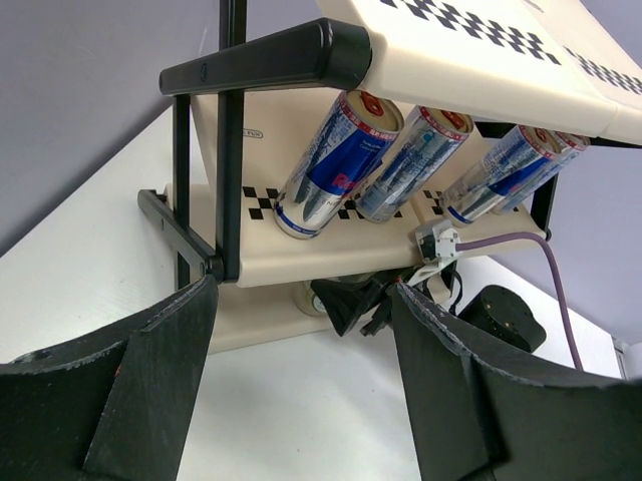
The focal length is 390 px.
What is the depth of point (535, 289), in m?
0.891
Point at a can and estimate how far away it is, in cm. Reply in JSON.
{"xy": [362, 125], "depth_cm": 25.8}
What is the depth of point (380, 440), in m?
0.536
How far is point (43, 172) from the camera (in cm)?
44.2
